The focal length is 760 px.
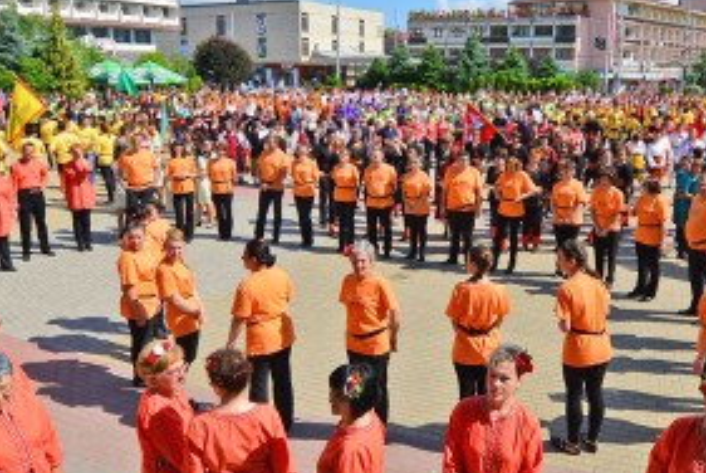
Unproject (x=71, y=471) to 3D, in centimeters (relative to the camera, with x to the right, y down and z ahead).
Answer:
(-224, 189, 644)

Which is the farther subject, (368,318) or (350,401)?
(368,318)

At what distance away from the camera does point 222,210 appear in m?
14.5

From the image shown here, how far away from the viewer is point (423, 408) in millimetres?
7487

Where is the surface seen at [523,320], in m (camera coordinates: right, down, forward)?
(2.30, 1.12, 10.02)

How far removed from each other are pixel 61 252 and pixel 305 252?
423 centimetres

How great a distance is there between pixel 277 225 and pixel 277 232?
0.60 ft

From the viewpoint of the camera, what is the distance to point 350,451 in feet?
12.2

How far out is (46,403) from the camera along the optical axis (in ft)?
25.2

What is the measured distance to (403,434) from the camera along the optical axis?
6.93 metres

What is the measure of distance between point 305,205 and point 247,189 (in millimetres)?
6270

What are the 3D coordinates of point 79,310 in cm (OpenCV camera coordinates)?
(-363, 98, 1062)

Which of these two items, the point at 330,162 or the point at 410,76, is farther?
the point at 410,76

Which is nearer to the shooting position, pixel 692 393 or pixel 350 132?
pixel 692 393

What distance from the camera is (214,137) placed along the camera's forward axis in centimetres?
2144

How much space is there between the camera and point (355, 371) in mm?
3686

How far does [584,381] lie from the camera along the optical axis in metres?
6.17

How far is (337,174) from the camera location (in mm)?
13508

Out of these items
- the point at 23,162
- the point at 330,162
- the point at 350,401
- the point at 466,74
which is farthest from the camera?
the point at 466,74

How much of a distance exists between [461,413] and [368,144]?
1275 cm

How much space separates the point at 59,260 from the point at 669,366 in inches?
389

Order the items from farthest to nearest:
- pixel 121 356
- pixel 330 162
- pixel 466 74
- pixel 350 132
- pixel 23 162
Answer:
pixel 466 74 > pixel 350 132 > pixel 330 162 > pixel 23 162 > pixel 121 356

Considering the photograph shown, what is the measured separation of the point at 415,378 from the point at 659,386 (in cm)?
258
